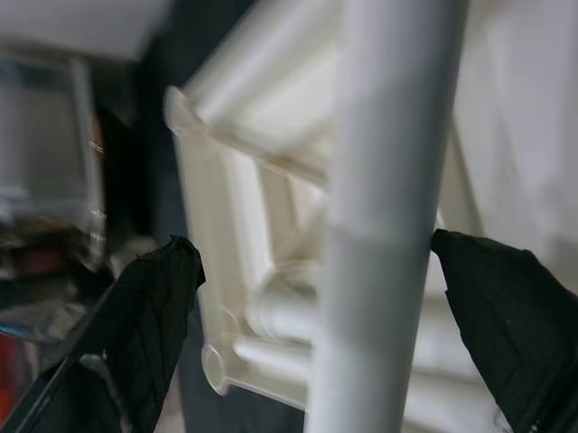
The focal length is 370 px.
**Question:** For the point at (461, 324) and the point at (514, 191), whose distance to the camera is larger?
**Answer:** the point at (514, 191)

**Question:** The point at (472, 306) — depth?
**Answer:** 8 centimeters

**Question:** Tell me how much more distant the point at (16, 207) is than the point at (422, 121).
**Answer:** 47 centimeters

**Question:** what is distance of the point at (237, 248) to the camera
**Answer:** 40 centimeters

